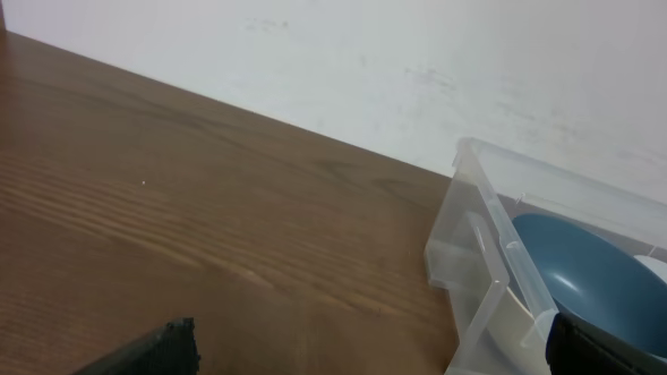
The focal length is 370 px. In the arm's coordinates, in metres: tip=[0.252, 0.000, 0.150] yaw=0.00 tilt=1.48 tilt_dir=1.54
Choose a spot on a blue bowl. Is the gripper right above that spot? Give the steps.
Blue bowl: pixel (599, 278)
Spot straight below the gripper: below the image
Offset right in the image ≈ 0.282 m
Offset up in the image ≈ 0.211 m
Image right, in the arm's axes = (cos(yaw), sin(yaw)) = (cos(0.00), sin(0.00)) = (1.000, 0.000)
Image up, in the arm's axes = (-sin(yaw), cos(yaw)) = (0.000, 1.000)
Move = offset right · image right + offset up · image up = 0.282 · (1.000, 0.000) + 0.211 · (0.000, 1.000) = (0.282, 0.211) m
Goal = tip + move = (0.252, 0.000) + (0.282, 0.211) = (0.534, 0.211) m
Distance to move = √(0.282² + 0.211²) = 0.352 m
Lined up (within 0.02 m)? 0.352 ≥ 0.02, so no
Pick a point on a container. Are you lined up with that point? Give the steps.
Container: pixel (481, 245)
Spot straight below the gripper: below the image
Offset right in the image ≈ 0.113 m
Offset up in the image ≈ 0.154 m
Image right, in the arm's axes = (cos(yaw), sin(yaw)) = (cos(0.00), sin(0.00)) = (1.000, 0.000)
Image up, in the arm's axes = (-sin(yaw), cos(yaw)) = (0.000, 1.000)
Move = offset right · image right + offset up · image up = 0.113 · (1.000, 0.000) + 0.154 · (0.000, 1.000) = (0.113, 0.154) m
Goal = tip + move = (0.252, 0.000) + (0.113, 0.154) = (0.365, 0.154) m
Distance to move = √(0.113² + 0.154²) = 0.191 m
Lined up (within 0.02 m)? 0.191 ≥ 0.02, so no
